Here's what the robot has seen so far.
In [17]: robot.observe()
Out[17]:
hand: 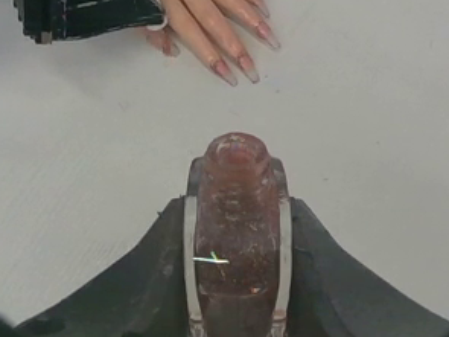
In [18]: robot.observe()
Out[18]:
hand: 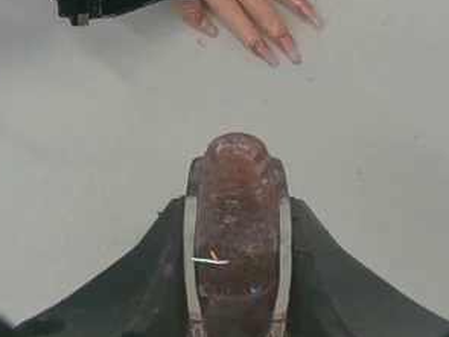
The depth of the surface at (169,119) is 43 centimeters.
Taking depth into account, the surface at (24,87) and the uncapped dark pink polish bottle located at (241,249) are 39 centimeters apart.
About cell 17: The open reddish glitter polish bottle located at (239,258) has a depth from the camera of 11 centimeters.
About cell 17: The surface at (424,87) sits 43 centimeters from the camera.
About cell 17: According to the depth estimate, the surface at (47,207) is 43 centimeters from the camera.
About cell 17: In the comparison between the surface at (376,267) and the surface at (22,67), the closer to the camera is the surface at (376,267).
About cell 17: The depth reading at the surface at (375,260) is 40 centimeters.
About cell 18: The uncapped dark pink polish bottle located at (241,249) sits 11 centimeters from the camera.
